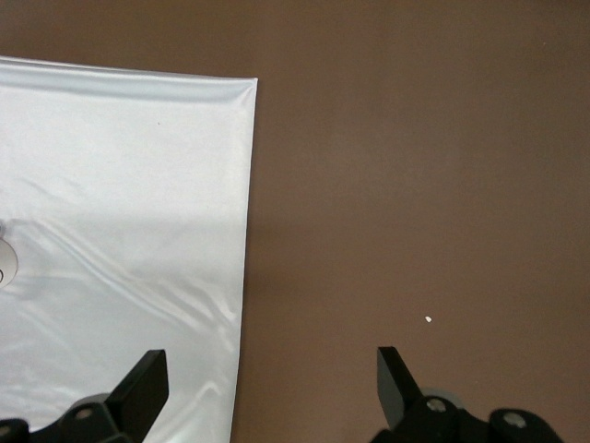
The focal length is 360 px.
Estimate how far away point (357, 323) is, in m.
0.573
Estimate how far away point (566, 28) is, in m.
0.529
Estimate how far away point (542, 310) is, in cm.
56.9
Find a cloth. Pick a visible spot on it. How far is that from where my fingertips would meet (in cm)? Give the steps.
Where the fingertips would meet: pixel (273, 352), depth ~ 16.4 cm
Cloth: pixel (125, 163), depth ~ 53.4 cm
Forward = object depth - fingertip depth = 53.4 - 16.4 = 37.0 cm
Right of the fingertips ~ -24.7 cm
Down from the fingertips ~ -14.9 cm
Total distance = sqrt(forward**2 + right**2 + down**2) = sqrt(37.0**2 + (-24.7)**2 + (-14.9)**2) = 46.9 cm
